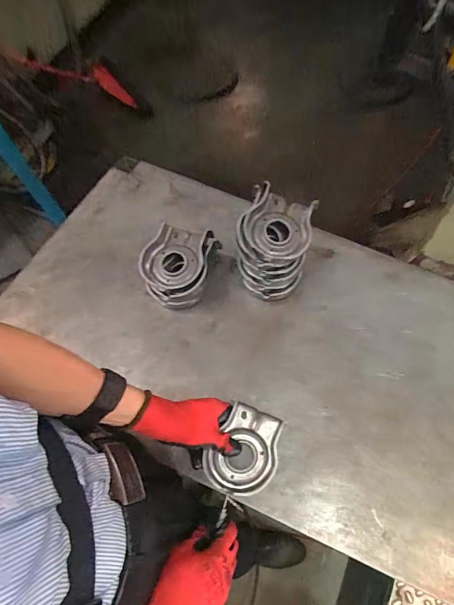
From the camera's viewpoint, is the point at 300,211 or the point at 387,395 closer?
the point at 387,395

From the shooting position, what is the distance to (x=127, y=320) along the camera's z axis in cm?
63.8

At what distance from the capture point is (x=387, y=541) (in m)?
0.400

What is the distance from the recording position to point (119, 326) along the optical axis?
2.078 feet

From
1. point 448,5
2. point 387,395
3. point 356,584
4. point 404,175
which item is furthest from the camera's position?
point 356,584

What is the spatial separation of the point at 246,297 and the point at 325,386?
216mm

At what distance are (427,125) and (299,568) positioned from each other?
1202 mm

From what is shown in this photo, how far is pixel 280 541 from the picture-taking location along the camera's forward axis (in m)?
0.974

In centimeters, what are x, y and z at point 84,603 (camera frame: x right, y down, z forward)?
(-12.1, 25.9, 27.6)

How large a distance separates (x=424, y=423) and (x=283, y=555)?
30.82 inches

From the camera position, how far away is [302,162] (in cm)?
71.6

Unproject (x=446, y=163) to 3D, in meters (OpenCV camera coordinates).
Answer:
(0.339, -0.205, 0.528)

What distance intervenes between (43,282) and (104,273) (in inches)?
4.19

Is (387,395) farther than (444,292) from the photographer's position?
No

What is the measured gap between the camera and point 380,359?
1.773 feet

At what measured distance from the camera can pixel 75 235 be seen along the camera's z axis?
77.4 centimetres

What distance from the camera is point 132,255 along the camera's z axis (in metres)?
0.711

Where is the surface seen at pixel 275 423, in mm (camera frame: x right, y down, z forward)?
(75, 188, 496)

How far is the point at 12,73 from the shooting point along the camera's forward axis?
6.087ft

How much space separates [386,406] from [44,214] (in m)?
1.520

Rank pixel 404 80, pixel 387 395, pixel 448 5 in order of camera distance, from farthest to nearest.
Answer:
1. pixel 387 395
2. pixel 404 80
3. pixel 448 5

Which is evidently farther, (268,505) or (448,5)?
(268,505)

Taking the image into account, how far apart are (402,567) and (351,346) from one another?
33.5 cm
